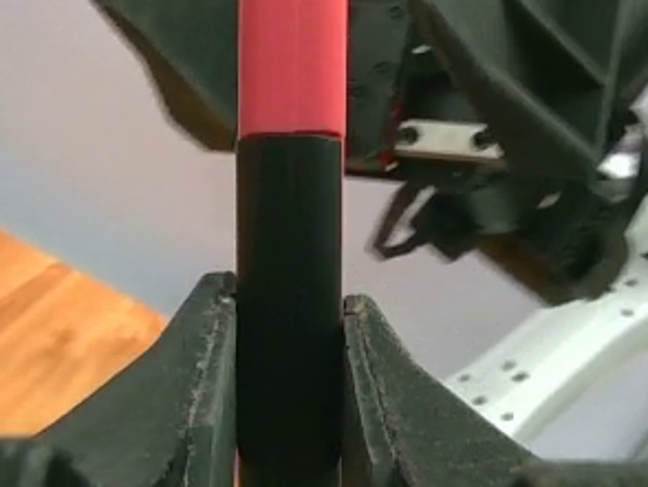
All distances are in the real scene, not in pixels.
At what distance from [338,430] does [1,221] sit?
777mm

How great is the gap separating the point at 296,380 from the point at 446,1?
0.074m

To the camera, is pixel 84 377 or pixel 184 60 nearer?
pixel 184 60

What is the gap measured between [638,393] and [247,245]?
755 millimetres

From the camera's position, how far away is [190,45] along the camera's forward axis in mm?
205

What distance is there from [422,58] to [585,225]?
13.7cm

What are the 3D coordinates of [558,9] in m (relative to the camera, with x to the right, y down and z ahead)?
(0.057, -0.057, 0.208)

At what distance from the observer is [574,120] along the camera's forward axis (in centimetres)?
20.2

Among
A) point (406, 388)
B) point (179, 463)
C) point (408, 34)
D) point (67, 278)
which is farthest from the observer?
point (67, 278)

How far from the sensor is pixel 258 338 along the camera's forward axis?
0.403 ft

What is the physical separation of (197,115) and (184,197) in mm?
586

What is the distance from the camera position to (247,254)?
0.403 feet

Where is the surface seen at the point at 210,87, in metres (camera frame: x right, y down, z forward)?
(-0.028, -0.039, 0.213)

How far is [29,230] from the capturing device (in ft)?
2.730

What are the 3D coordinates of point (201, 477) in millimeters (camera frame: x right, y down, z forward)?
(-11, 22, 81)

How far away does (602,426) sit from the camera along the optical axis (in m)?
0.819

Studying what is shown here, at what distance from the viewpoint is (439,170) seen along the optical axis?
0.232 meters

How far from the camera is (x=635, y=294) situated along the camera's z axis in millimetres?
540

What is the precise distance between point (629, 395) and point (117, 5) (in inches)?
28.66

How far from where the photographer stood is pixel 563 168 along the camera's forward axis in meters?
0.203

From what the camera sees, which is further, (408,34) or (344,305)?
(408,34)

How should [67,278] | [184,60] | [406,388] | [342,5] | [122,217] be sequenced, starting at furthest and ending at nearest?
[122,217] > [67,278] > [184,60] > [342,5] > [406,388]
